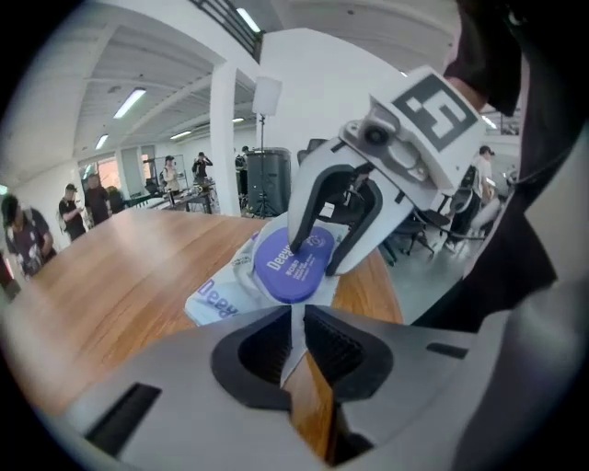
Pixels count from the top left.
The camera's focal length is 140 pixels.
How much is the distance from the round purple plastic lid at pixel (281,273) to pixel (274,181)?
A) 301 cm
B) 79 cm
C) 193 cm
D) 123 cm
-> C) 193 cm
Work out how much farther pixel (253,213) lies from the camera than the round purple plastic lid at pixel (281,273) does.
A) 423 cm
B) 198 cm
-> B) 198 cm
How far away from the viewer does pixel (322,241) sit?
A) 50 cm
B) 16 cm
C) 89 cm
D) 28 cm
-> B) 16 cm
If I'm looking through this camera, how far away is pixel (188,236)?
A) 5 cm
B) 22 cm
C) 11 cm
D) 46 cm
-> B) 22 cm
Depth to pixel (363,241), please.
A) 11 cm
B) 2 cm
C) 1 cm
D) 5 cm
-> A) 11 cm
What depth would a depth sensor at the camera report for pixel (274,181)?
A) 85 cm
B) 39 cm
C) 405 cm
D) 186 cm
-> D) 186 cm
